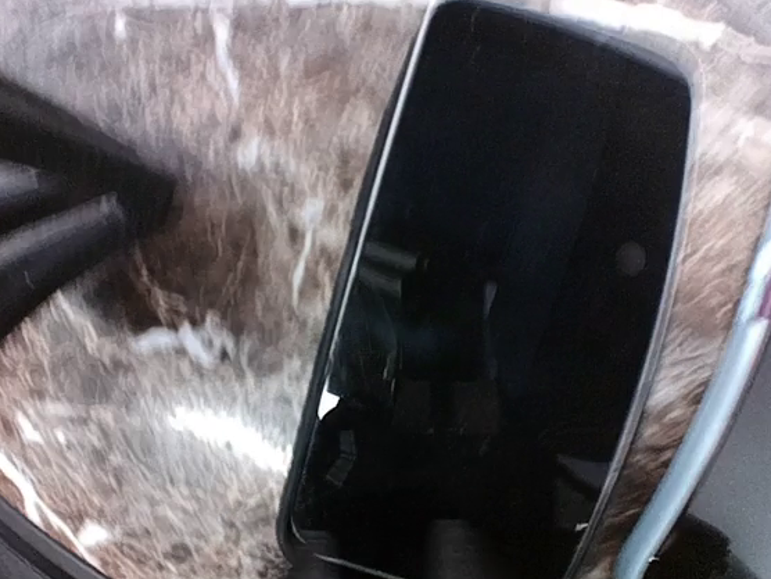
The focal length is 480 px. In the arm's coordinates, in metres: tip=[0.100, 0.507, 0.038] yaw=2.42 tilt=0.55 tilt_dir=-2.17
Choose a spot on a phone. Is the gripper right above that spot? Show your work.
Phone: at (491, 343)
Going straight down, the gripper lands at: (385, 539)
Offset right in the image: about 0.023 m
Offset up in the image: about 0.045 m
Image right, in the arm's axes = (cos(yaw), sin(yaw)) = (cos(2.42), sin(2.42)) = (-0.751, 0.661)
Image up, in the arm's axes = (-sin(yaw), cos(yaw)) = (-0.661, -0.751)
Move = offset right * image right + offset up * image up = 0.023 * (-0.751, 0.661) + 0.045 * (-0.661, -0.751) = (-0.047, -0.019) m
Target = tip + move = (0.100, 0.507) + (-0.047, -0.019) = (0.053, 0.488) m
Length of the move = sqrt((-0.047)^2 + (-0.019)^2) = 0.051 m
Lined up (within 0.02 m)? 0.051 >= 0.02, so no
